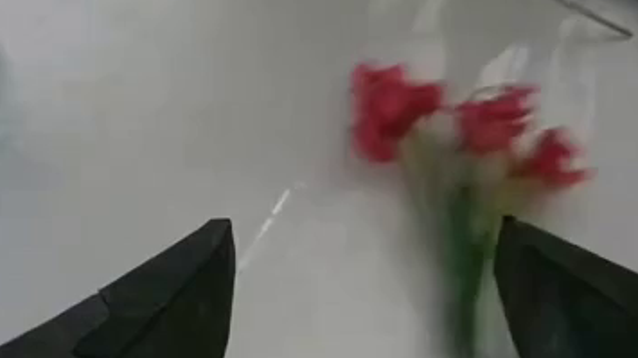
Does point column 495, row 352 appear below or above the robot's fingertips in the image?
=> Point column 495, row 352 appears below the robot's fingertips in the image.
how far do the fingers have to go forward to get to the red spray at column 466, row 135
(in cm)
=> Around 21.8 cm forward.
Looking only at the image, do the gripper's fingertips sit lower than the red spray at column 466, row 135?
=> Yes.
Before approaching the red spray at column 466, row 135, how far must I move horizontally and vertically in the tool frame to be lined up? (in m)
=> Move the gripper 0.075 m to the right and 0.054 m down.
